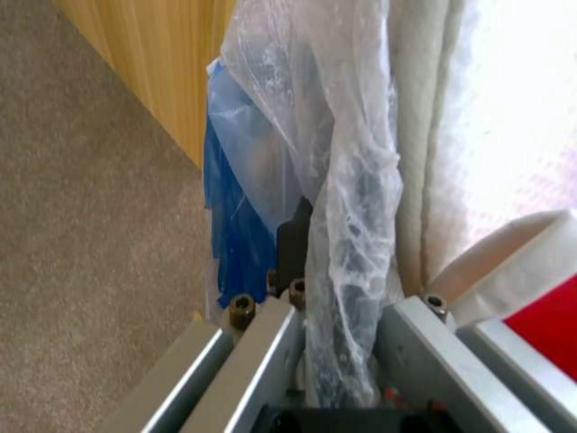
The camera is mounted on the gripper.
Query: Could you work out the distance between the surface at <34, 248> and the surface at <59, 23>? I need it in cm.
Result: approx. 30.0 cm
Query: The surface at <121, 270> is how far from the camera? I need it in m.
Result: approx. 0.427 m
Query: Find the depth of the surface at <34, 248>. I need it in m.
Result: approx. 0.404 m
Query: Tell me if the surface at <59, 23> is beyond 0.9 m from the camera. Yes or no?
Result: no
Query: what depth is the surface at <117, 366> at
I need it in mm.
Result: approx. 394 mm
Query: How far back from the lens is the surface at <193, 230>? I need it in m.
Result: approx. 0.471 m
